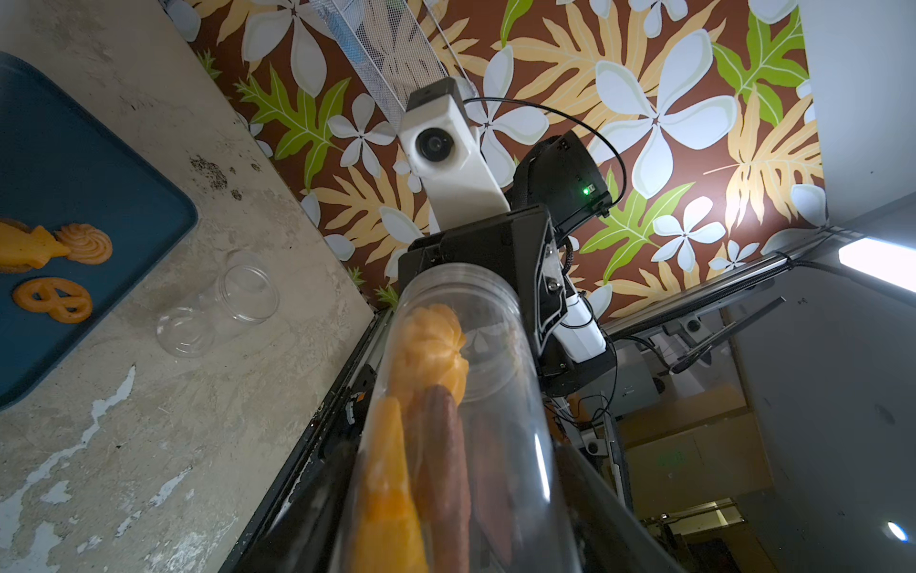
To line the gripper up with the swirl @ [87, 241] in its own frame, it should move 37.0cm to the left and 2.2cm down.
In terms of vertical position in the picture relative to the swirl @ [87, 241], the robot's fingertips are further down.
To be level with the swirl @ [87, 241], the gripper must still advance 24.3cm.
